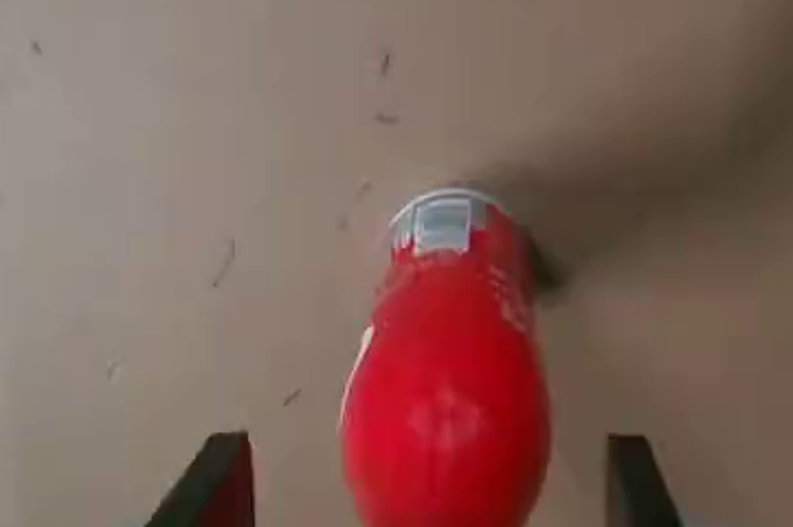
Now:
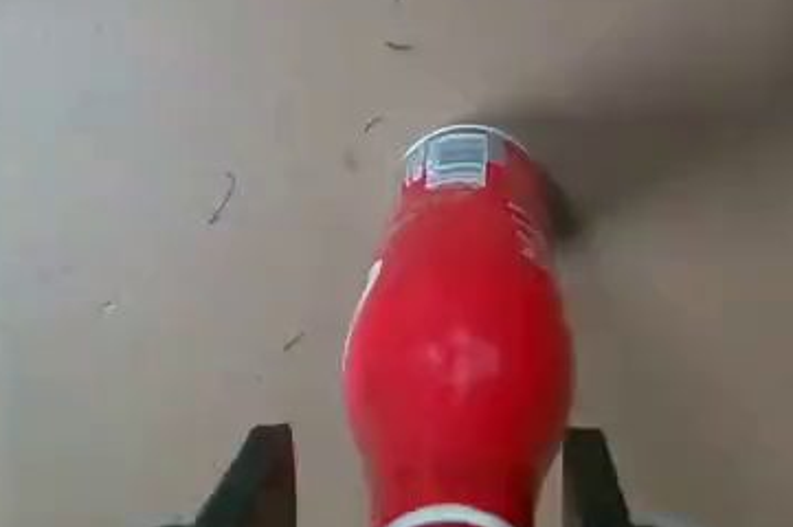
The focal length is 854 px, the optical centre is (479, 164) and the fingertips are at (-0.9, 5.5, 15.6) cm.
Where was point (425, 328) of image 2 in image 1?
[413, 391]
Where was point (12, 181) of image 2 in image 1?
[23, 251]
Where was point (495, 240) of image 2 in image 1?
[477, 305]
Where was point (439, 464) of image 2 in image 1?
[427, 518]
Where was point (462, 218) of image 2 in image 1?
[447, 285]
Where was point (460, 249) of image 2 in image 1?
[445, 315]
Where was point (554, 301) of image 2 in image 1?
[533, 361]
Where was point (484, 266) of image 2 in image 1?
[467, 331]
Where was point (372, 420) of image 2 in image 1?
[366, 478]
